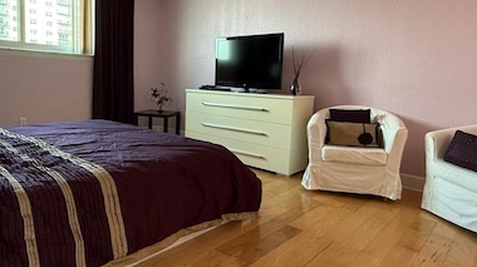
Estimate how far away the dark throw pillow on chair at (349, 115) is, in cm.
301.8
